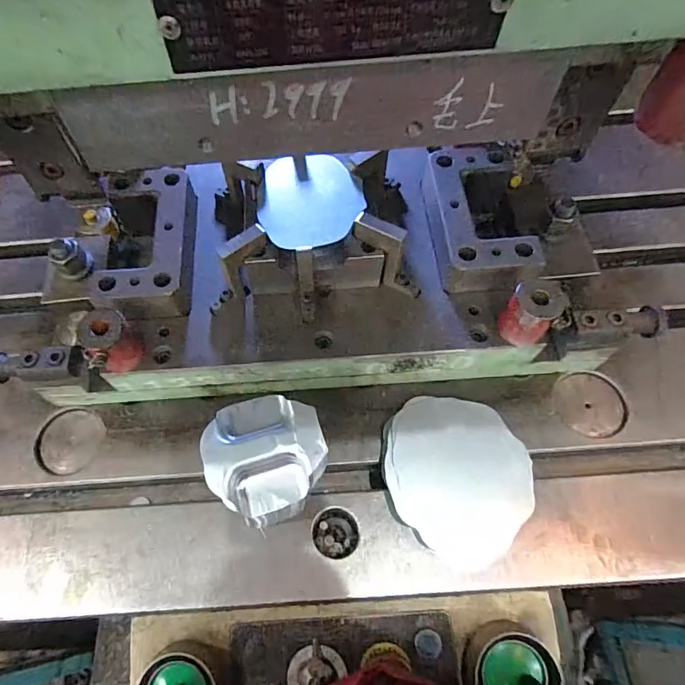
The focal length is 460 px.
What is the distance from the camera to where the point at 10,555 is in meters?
0.479

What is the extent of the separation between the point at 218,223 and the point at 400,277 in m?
0.244

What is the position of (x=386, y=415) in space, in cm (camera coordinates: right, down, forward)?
(5.1, 9.2, 56.9)

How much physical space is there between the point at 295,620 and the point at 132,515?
0.228 m

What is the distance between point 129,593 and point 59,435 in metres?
0.216

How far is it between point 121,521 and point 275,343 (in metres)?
0.272

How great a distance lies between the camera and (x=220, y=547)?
19.10 inches

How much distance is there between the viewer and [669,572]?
0.496 metres

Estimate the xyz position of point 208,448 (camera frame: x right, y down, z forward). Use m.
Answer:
(-0.131, 0.103, 0.428)

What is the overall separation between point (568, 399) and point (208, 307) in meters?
0.457

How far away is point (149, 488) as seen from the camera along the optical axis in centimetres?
56.4

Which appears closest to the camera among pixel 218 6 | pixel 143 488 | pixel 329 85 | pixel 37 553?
pixel 218 6

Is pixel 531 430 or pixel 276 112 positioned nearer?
pixel 276 112

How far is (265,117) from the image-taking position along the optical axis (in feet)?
0.903

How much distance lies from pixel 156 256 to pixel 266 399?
0.207 meters

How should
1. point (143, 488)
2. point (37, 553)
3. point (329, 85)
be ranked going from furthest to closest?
point (143, 488) > point (37, 553) > point (329, 85)

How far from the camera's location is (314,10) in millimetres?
202

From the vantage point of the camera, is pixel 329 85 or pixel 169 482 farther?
pixel 169 482

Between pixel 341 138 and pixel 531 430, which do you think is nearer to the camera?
pixel 341 138

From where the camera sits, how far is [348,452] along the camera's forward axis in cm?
55.5

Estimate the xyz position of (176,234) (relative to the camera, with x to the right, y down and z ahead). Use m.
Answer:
(-0.194, -0.123, 0.523)

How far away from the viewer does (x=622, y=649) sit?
3.838 ft

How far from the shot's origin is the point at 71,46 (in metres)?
0.200
